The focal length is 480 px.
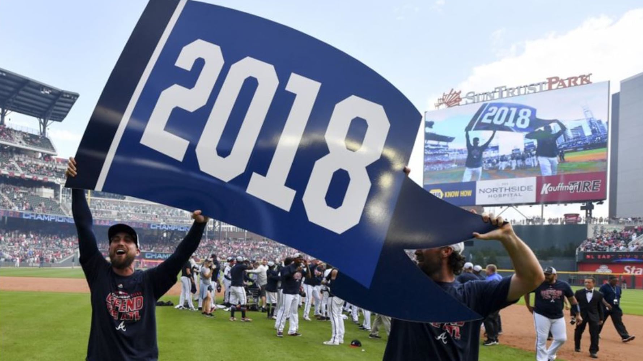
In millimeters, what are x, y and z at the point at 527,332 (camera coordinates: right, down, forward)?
(6952, 5132, 16141)

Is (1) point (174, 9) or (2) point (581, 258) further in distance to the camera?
(2) point (581, 258)

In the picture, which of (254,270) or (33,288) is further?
(33,288)

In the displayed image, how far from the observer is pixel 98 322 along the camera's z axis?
132 inches

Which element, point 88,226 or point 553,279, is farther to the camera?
point 553,279

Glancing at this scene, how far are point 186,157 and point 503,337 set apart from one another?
1426cm

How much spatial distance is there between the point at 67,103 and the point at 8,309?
55.3 meters

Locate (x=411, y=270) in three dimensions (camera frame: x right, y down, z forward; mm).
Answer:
(568, 567, 3025)

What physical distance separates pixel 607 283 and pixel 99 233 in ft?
205

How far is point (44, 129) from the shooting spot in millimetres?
68375

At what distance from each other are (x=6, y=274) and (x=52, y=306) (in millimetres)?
22285

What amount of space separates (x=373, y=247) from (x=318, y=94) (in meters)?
1.13

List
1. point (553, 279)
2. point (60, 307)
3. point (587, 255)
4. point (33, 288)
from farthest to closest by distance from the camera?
point (587, 255), point (33, 288), point (60, 307), point (553, 279)

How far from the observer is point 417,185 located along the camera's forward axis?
3172 mm

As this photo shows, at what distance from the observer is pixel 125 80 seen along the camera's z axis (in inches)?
131

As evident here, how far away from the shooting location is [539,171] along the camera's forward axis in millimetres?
46219

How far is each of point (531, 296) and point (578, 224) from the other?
1834 centimetres

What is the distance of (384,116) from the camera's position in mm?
3340

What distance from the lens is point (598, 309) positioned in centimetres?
1323

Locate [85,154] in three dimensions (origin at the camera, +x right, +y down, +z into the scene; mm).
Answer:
(-1590, -177, 3232)

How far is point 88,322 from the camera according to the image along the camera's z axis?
45.9ft

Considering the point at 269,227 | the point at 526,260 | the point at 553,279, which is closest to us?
the point at 526,260

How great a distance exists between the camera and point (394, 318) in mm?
3020
